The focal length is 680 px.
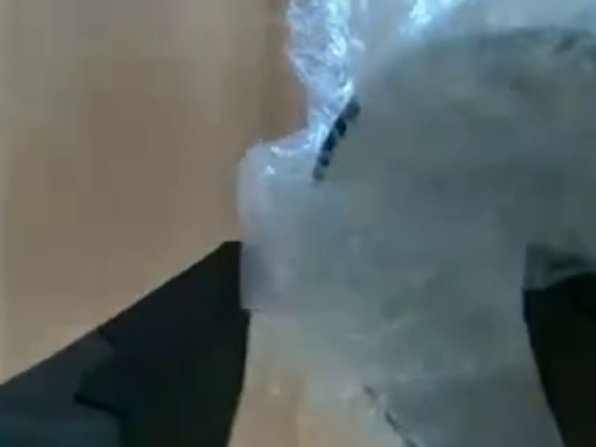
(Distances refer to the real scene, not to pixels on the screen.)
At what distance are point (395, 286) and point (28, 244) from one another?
7.0 centimetres

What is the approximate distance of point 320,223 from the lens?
10.7cm

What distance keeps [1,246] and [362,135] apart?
73 mm

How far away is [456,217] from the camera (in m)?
0.105

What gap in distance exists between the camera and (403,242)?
10.7cm

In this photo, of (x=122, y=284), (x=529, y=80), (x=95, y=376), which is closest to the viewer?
(x=95, y=376)

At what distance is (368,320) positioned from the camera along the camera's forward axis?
11.1 cm

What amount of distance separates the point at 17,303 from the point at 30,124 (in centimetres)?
3.4

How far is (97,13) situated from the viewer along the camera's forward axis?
0.124 metres

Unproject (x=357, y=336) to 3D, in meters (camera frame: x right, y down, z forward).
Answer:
(0.010, 0.018, 0.112)

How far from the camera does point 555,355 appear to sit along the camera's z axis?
3.70 inches

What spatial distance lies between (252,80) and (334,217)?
0.039 metres

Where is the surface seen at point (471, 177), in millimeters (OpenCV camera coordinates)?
(27, -7, 102)

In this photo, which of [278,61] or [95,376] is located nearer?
[95,376]

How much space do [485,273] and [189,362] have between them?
0.052 m

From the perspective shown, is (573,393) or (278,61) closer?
(573,393)

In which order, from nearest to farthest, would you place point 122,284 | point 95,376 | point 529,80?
point 95,376 < point 529,80 < point 122,284

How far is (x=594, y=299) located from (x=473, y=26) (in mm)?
43

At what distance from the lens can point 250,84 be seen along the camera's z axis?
0.430 feet

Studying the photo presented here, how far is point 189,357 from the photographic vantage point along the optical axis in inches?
2.99

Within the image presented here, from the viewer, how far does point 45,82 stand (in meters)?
0.125

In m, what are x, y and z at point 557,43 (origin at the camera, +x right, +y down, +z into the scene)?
(0.038, -0.027, 0.096)

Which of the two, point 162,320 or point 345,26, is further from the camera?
point 345,26
